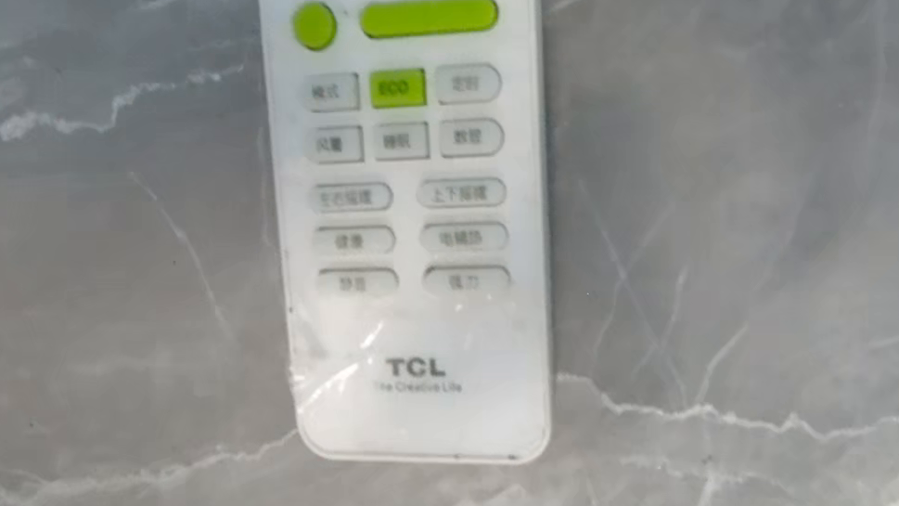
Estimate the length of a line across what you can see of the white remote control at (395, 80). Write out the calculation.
True span ≈ 5.6 cm
Endpoints: (267, 87), (540, 74)
Apparent span = sqrt((540 - 267)^2 + (87 - 74)^2) = 273 px
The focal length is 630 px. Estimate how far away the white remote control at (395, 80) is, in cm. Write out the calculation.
Distance from the camera = focal length * true span / apparent span = 630 * 5.6 / 273 = 12.9 cm
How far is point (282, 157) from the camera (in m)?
0.130
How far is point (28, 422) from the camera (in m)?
0.163
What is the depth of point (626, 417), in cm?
14.1
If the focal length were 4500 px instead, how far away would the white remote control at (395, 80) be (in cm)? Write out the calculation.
Distance from the camera = focal length * true span / apparent span = 4500 * 5.6 / 273 = 92.3 cm
